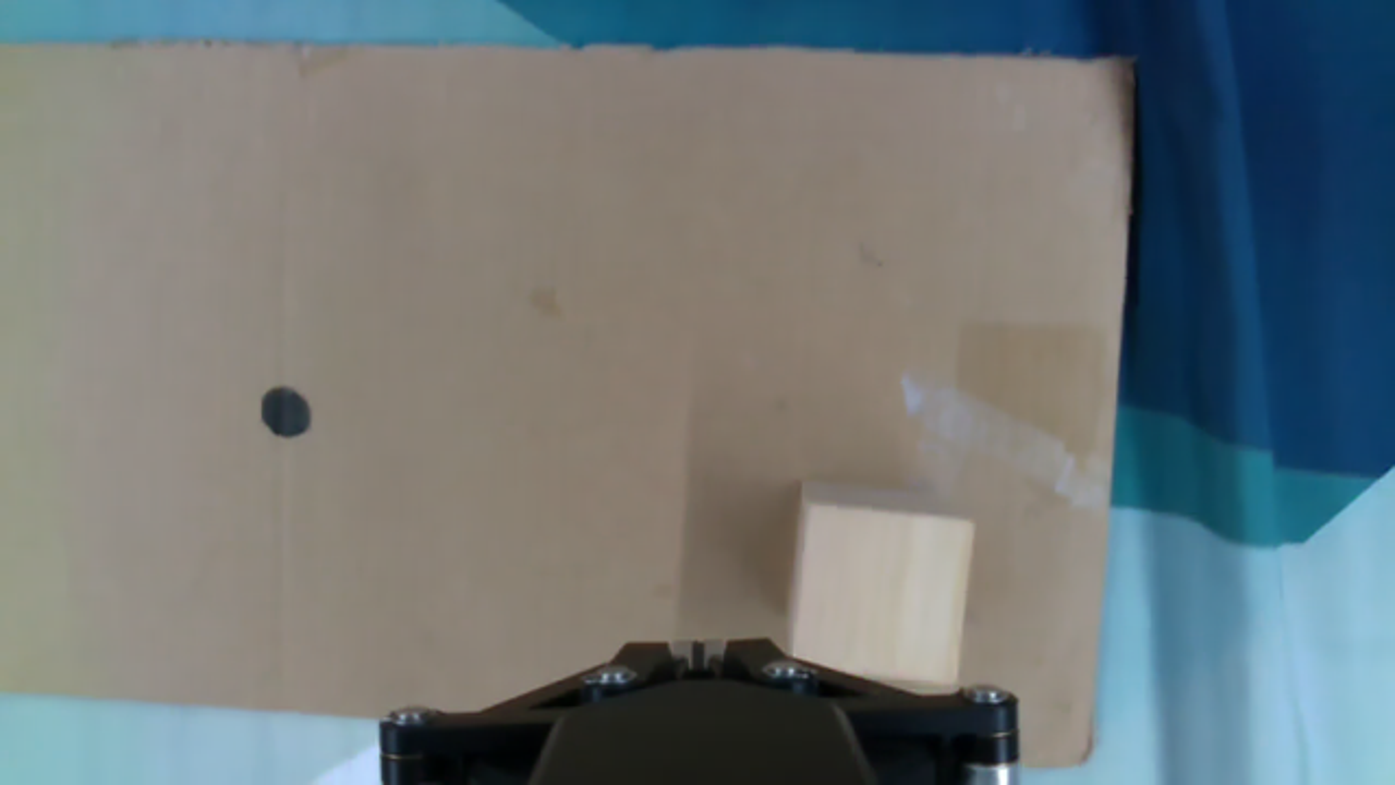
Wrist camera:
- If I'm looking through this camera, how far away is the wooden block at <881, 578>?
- The camera sees the wooden block at <881, 578> at a depth of 357 millimeters.
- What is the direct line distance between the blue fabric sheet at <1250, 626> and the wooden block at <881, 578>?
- A string stretched from the blue fabric sheet at <1250, 626> to the wooden block at <881, 578> would measure 156 millimeters.
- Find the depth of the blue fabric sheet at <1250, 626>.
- The range from the camera to the blue fabric sheet at <1250, 626> is 390 millimeters.
